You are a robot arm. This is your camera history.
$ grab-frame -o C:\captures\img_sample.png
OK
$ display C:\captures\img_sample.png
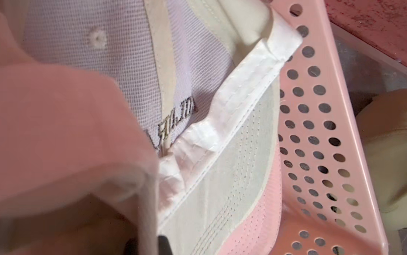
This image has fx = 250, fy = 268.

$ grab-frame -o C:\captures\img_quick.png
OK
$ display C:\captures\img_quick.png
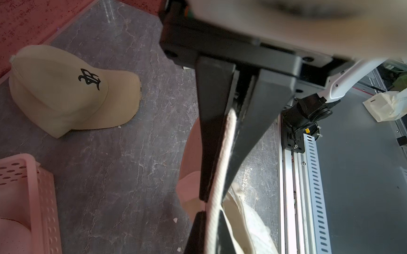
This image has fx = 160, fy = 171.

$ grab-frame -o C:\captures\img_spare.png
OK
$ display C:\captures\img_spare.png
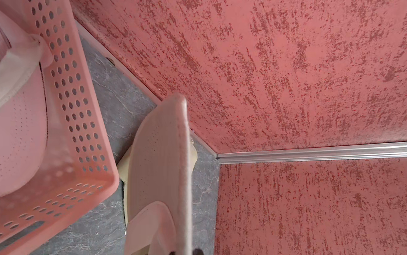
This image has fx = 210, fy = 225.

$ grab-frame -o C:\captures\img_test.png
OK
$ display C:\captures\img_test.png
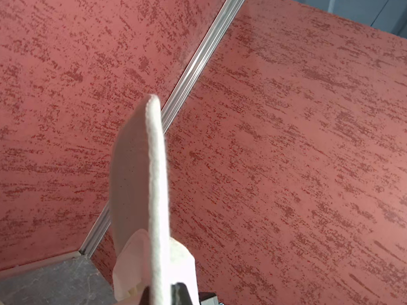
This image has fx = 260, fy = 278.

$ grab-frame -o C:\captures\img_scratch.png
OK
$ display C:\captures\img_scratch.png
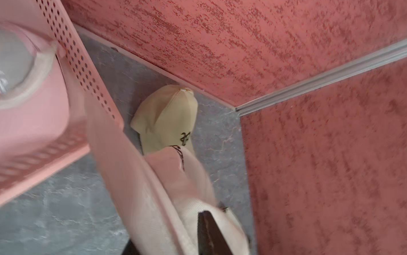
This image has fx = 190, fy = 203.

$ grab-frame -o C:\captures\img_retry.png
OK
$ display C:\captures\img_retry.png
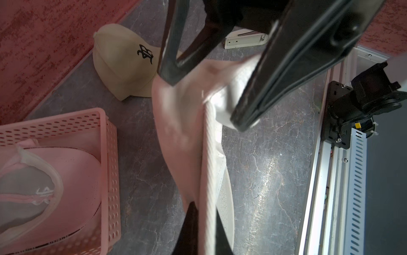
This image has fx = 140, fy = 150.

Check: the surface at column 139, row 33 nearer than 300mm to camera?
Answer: no
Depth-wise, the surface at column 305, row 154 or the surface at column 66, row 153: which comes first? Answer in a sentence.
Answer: Of the surface at column 305, row 154 and the surface at column 66, row 153, the camera is closer to the surface at column 66, row 153.
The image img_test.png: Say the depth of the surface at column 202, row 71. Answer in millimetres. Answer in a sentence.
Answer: Along the camera's viewing axis, the surface at column 202, row 71 is 813mm out.
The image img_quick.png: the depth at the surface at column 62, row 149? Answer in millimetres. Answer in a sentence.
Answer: The surface at column 62, row 149 appears at a camera distance of 345mm.
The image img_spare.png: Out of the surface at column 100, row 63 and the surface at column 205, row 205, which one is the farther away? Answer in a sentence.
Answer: Of the pair the surface at column 100, row 63 and the surface at column 205, row 205, the one farther out is the surface at column 205, row 205.
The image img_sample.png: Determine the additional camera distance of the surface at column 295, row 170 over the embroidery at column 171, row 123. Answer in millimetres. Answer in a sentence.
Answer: With the embroidery at column 171, row 123 set to zero depth, the surface at column 295, row 170 sits at 134mm.
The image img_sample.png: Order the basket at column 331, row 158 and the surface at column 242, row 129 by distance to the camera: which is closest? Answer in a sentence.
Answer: Of the surface at column 242, row 129 and the basket at column 331, row 158, the one nearer the lens is the surface at column 242, row 129.
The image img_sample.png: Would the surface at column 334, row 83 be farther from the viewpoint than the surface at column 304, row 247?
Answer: no
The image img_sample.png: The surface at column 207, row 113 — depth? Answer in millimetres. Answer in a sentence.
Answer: The picture puts the surface at column 207, row 113 at a depth of 157mm.
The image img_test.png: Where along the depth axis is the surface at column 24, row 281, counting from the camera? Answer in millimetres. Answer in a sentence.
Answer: Seen from the camera, the surface at column 24, row 281 lies at a depth of 564mm.
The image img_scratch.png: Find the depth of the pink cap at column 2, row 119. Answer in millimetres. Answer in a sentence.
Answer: Seen from the camera, the pink cap at column 2, row 119 lies at a depth of 257mm.
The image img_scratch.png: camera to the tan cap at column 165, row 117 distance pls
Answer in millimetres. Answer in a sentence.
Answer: The depth of the tan cap at column 165, row 117 is 434mm.
